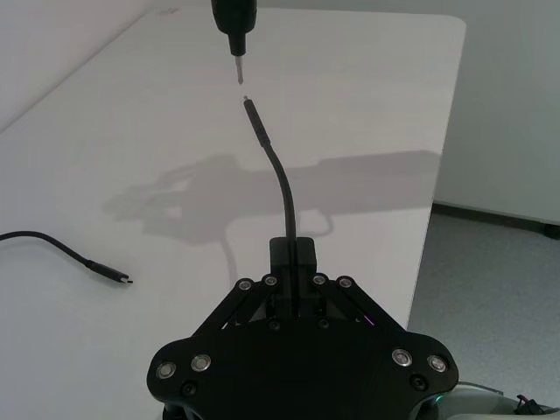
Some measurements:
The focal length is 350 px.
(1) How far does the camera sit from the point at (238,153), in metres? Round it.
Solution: 0.36 m
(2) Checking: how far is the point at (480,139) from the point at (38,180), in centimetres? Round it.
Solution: 118 cm
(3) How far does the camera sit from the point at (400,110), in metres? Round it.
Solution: 0.38 m
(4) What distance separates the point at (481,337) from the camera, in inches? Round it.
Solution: 45 in
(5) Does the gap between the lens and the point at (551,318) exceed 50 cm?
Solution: yes
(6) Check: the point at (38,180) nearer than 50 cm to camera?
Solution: yes
